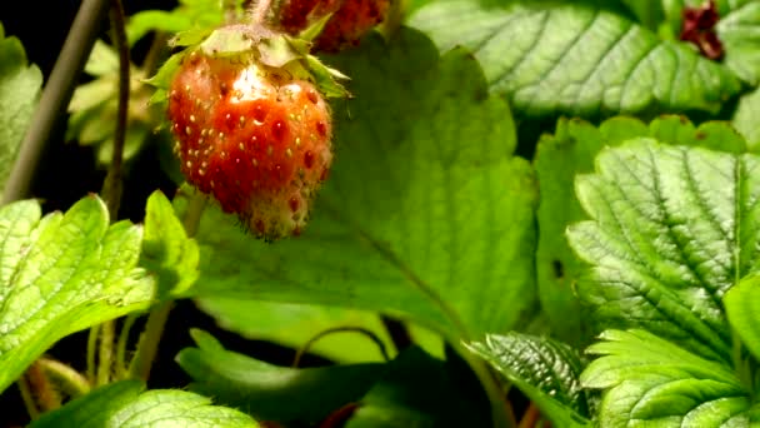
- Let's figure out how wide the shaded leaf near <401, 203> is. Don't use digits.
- Five centimetres.
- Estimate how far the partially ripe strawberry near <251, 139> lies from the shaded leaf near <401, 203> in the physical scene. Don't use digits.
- Four centimetres.
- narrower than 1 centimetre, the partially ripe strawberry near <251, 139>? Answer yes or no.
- No.
